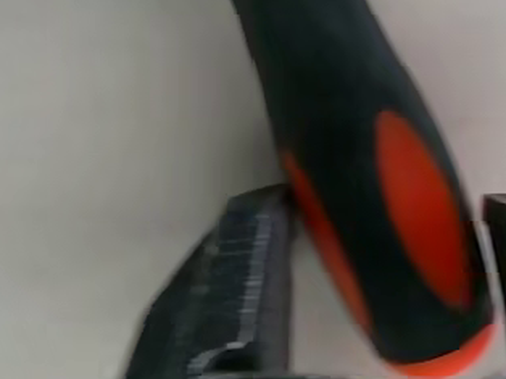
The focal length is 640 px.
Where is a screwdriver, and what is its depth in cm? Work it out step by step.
Position in the image: (368, 166)
Opposite edges: (270, 118), (401, 64)
Size in pixels = √((401 - 270)² + (118 - 64)²) = 142 px
True size ≈ 2.3 cm
Depth = focal length · true size / size in pixels = 640 · 2.3 / 142 = 10.4 cm
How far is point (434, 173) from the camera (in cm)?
10.3
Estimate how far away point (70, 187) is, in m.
0.10
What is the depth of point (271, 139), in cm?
10.9
